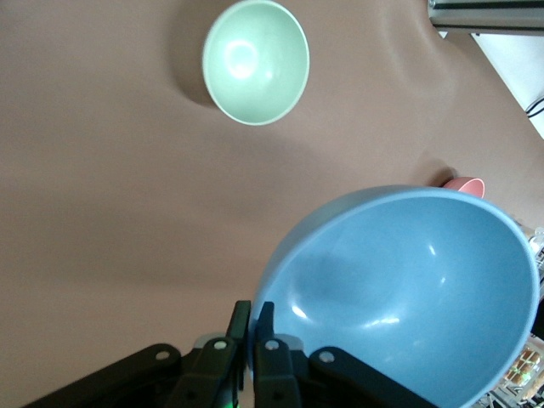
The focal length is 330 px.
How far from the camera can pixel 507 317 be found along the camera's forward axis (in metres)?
0.17

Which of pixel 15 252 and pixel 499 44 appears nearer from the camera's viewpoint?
pixel 15 252

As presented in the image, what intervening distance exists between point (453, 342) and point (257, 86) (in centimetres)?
36.5

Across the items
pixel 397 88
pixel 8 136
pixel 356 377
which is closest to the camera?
pixel 356 377

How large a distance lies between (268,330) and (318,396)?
0.03m

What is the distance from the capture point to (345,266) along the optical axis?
18.9cm

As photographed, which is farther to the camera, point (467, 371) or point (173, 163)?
point (173, 163)

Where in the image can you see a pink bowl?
[462,185]

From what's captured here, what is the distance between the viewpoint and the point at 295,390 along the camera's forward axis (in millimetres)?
89

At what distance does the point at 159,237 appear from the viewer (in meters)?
0.48

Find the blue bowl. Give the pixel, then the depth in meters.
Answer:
(408, 290), 0.196 meters

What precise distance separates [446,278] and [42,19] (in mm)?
408

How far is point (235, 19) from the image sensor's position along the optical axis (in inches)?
14.55

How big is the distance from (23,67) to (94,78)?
61 mm

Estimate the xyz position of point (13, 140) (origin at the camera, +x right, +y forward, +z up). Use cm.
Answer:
(-27.3, 34.1, 7.0)

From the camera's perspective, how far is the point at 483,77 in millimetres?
674

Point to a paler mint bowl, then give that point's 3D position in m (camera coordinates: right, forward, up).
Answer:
(255,61), at (-0.025, 0.420, 0.187)

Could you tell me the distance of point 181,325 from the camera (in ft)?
1.87

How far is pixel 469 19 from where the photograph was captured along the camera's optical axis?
48.6cm

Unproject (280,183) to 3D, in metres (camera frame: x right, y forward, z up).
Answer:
(0.009, 0.541, 0.040)
